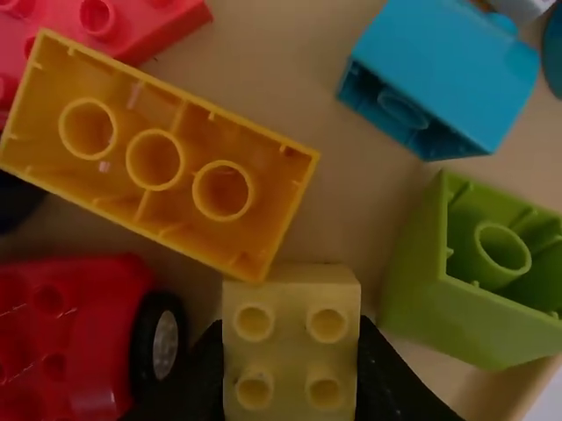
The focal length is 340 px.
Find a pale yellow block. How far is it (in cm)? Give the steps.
Location: (291, 351)
Edges: (223, 342), (356, 342)
Apparent span = 356 - 223 = 133 px
True span ≈ 3.1 cm
Distance = focal length × true span / apparent span = 340 × 3.1 / 133 = 7.9 cm
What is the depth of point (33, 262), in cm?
8.6
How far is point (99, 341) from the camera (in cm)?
7.6
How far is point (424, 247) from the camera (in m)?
0.08
